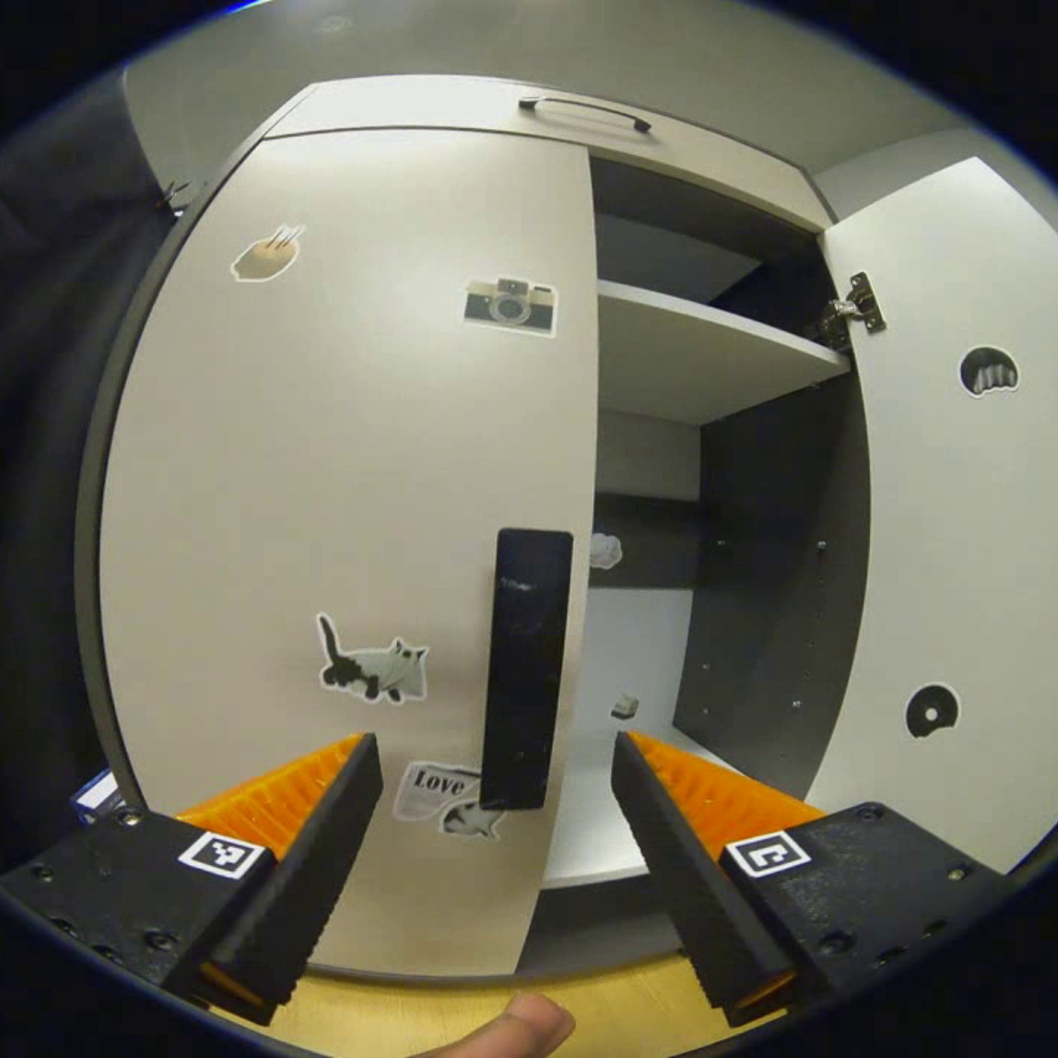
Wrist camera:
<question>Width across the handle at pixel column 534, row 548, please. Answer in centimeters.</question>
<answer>It measures about 2.9 centimeters.</answer>
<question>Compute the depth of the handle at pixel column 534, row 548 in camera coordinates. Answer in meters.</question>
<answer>Depth: 0.179 meters.</answer>
